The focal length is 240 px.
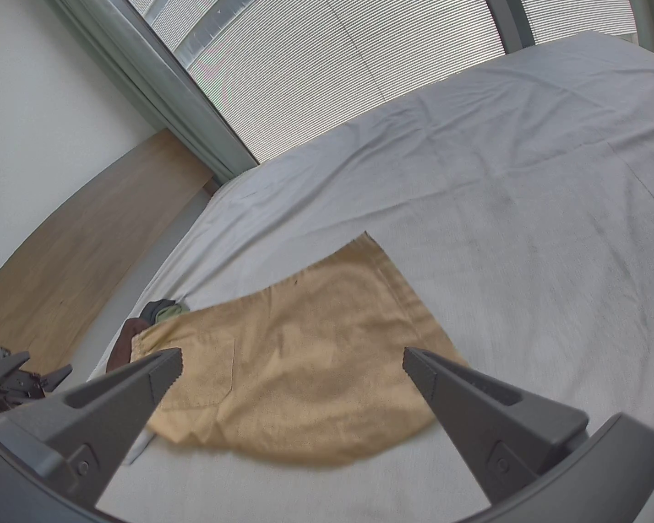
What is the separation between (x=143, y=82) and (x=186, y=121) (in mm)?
317

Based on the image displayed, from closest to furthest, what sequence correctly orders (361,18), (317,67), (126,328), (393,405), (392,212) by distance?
1. (393,405)
2. (392,212)
3. (126,328)
4. (361,18)
5. (317,67)

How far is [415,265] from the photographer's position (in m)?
0.295

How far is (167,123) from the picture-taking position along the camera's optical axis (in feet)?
3.042

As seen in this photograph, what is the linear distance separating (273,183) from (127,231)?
0.666 m

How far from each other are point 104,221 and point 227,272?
70.0 centimetres

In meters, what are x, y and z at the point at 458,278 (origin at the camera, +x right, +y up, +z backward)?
(0.147, -0.022, -0.254)

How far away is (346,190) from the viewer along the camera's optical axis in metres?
0.495

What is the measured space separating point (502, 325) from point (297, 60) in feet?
3.705

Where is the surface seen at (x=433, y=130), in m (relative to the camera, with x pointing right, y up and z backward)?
(0.253, 0.291, -0.479)

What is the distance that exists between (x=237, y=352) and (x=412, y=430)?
25.8 centimetres

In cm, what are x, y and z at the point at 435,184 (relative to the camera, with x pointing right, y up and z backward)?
(18.2, 12.1, -36.5)

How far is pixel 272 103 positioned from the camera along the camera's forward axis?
37.62 inches

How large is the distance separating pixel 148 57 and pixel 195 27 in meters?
0.270

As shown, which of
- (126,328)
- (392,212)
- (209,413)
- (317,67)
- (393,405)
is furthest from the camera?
(317,67)

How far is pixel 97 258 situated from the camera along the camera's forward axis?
2.156 ft

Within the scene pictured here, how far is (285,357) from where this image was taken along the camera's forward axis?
28.9 centimetres

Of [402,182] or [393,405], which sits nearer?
[393,405]

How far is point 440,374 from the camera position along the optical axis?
73 mm

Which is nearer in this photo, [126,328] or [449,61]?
[126,328]

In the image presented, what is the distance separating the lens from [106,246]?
2.277 feet

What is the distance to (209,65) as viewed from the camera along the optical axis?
819mm
